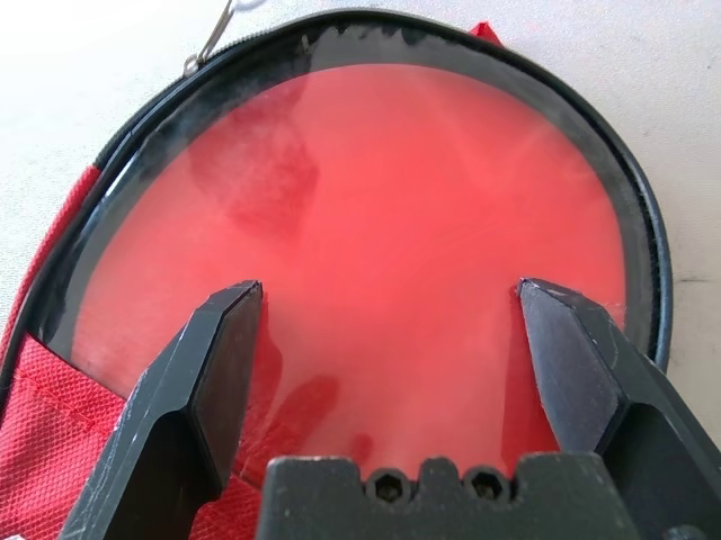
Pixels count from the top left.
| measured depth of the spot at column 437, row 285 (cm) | 14.1 |
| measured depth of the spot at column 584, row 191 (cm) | 14.9 |
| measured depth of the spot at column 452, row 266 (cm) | 14.3 |
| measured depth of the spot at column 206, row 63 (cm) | 16.3 |
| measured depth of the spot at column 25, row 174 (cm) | 17.2 |
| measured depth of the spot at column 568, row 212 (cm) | 14.6 |
